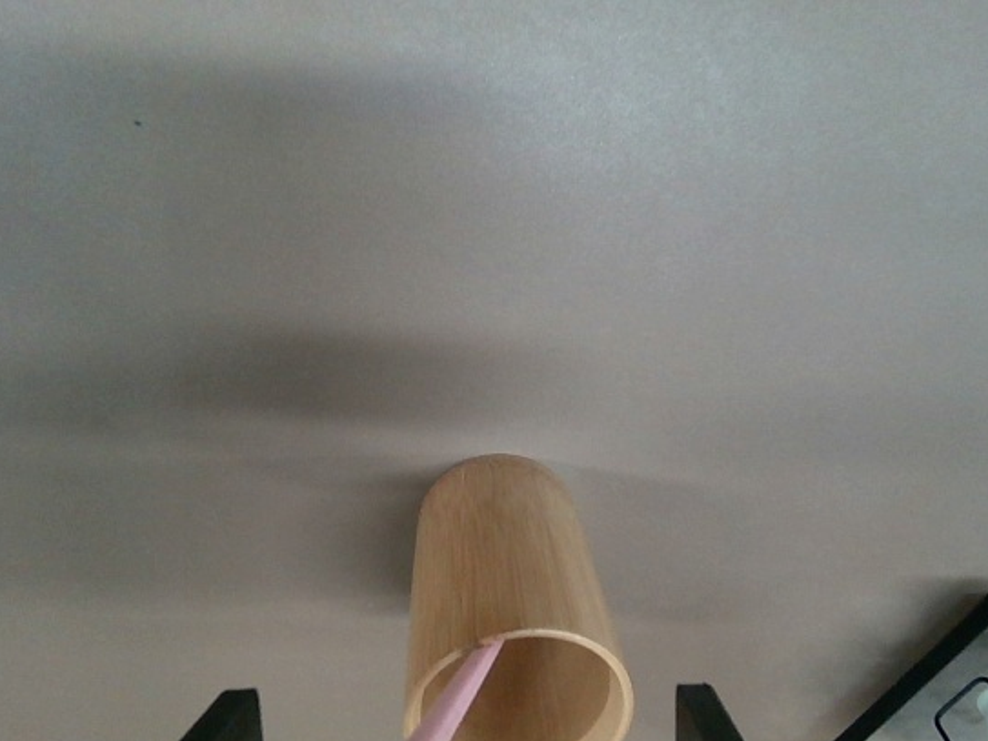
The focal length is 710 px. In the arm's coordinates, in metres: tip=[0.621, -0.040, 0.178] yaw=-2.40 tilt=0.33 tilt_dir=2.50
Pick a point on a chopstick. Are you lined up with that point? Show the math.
Chopstick: at (446, 721)
Going straight down, the gripper lands at: (464, 406)
Gap right in the picture: about -0.006 m
Gap up in the picture: about -0.008 m
Picture right, in the arm's axes = (cos(yaw), sin(yaw)) = (cos(-2.40), sin(-2.40)) = (-0.737, -0.675)
Picture up, in the arm's axes = (-sin(yaw), cos(yaw)) = (0.675, -0.737)
Move = gap right * picture right + gap up * picture up = -0.006 * (-0.737, -0.675) + (-0.008) * (0.675, -0.737) = (-0.001, 0.010) m
Target = tip + move = (0.621, -0.040) + (-0.001, 0.010) = (0.620, -0.030) m
Length of the move = sqrt((-0.001)^2 + 0.010^2) = 0.010 m
Lined up (within 0.02 m)? 0.010 < 0.02, so yes
